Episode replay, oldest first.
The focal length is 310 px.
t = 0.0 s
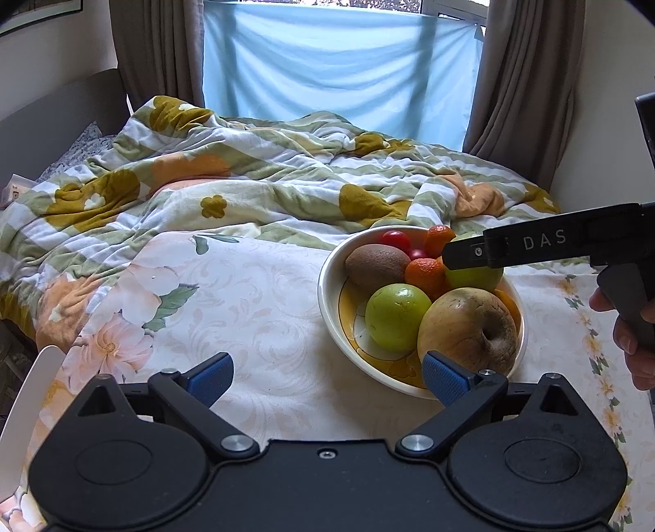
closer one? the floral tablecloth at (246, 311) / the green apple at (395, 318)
the green apple
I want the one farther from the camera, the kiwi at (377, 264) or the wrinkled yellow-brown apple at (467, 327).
the kiwi
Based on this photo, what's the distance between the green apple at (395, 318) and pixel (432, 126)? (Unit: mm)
1396 mm
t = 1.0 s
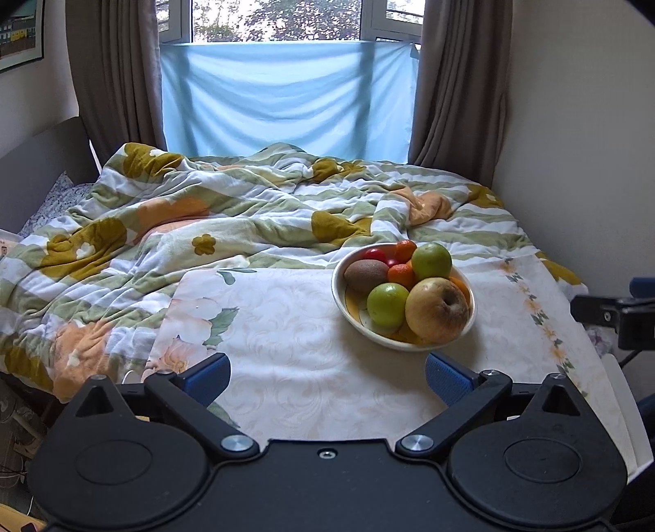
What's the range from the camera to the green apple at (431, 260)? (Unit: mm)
353 mm
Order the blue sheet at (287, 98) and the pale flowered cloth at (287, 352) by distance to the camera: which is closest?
the pale flowered cloth
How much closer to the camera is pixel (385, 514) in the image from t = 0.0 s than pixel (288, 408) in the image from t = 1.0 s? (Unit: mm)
257 mm
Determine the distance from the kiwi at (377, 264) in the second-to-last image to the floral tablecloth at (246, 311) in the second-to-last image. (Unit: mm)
127 mm
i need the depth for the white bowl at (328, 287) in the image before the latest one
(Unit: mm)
262 mm
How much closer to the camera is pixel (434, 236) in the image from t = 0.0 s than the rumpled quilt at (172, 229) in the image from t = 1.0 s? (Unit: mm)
491 mm
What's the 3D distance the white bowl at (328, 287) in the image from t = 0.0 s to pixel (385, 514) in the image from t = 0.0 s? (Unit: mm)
224 mm
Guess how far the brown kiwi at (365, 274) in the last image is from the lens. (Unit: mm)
399 mm
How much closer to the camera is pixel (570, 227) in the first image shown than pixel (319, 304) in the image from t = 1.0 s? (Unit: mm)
312 mm
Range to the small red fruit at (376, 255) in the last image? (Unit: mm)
436 mm
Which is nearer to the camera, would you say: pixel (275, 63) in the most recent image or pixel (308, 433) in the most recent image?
pixel (308, 433) in the most recent image
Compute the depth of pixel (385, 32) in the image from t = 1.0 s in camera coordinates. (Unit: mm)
1081 mm
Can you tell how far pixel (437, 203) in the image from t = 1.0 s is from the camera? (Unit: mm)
979 mm
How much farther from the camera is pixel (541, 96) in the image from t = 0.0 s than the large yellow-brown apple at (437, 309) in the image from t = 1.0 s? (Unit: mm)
574 mm
